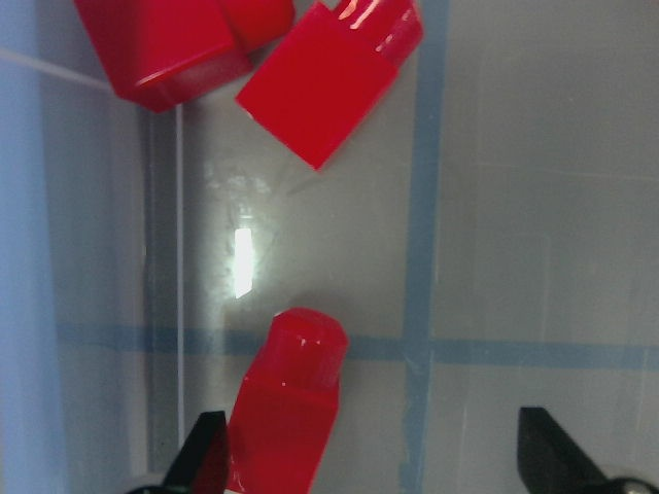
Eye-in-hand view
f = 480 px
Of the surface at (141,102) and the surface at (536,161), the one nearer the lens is the surface at (141,102).
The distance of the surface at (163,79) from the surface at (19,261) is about 6.5 centimetres.
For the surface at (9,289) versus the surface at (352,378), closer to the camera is the surface at (9,289).
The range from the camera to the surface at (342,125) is 14.0 centimetres.
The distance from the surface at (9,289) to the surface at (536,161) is 17.3 centimetres.
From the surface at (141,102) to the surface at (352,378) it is 12.2 centimetres.
